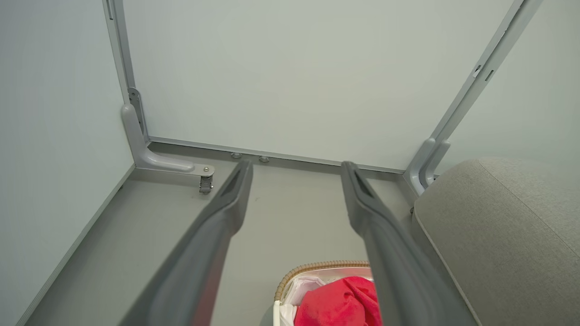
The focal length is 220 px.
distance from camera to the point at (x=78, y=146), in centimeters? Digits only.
39.5
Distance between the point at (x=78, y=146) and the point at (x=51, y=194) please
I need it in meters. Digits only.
0.102
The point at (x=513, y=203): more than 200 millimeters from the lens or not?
yes
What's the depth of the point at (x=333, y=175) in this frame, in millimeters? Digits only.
868
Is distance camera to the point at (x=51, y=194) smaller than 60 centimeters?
yes
